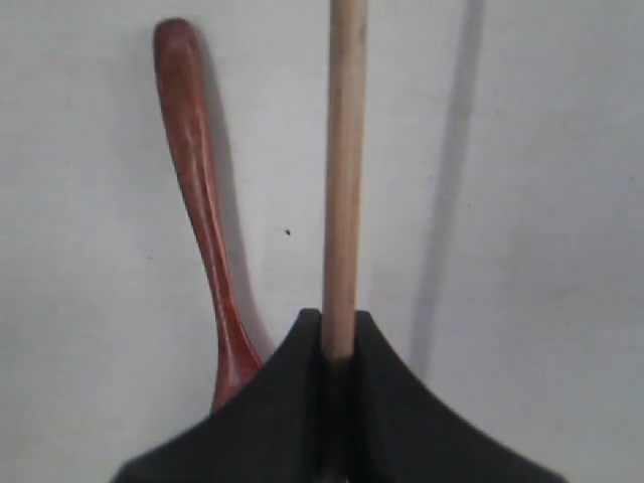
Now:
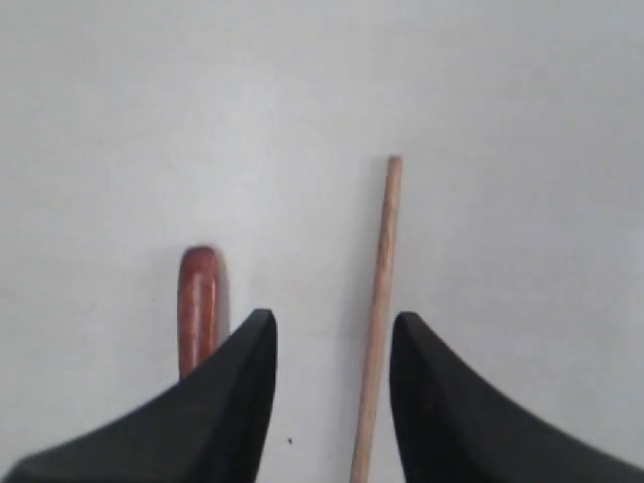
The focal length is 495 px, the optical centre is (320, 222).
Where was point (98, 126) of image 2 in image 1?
out of view
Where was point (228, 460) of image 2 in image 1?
on the gripper
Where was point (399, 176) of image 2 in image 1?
out of view
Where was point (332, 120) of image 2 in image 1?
out of view
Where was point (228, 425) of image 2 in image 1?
on the gripper
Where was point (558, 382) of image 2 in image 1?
[620, 144]
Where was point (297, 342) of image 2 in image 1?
[292, 123]
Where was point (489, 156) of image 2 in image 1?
out of view
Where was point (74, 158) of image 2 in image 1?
out of view
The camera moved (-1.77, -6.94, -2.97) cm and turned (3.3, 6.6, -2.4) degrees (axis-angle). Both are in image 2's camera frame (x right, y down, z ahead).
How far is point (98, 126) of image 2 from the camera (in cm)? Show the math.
Same point in image 1: out of view, so can't triangulate
Depth by eye ≈ 18.8 cm
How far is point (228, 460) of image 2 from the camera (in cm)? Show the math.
Same point in image 1: it moves with the camera, so can't triangulate
Depth by eye ≈ 6.9 cm
